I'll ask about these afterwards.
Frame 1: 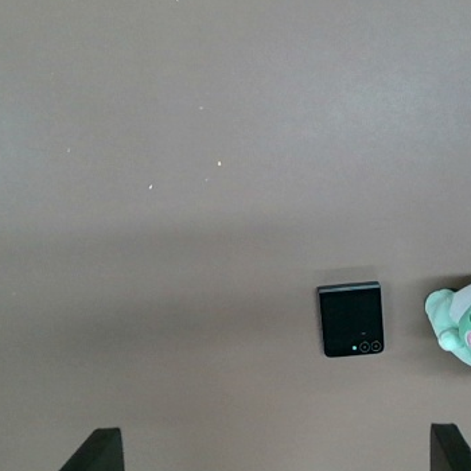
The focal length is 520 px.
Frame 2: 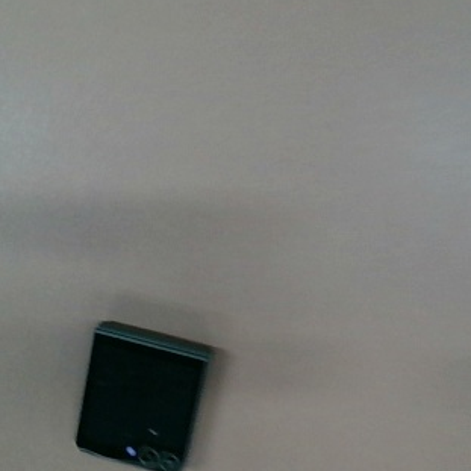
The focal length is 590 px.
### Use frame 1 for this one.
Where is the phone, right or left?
right

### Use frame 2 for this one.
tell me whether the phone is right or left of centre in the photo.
left

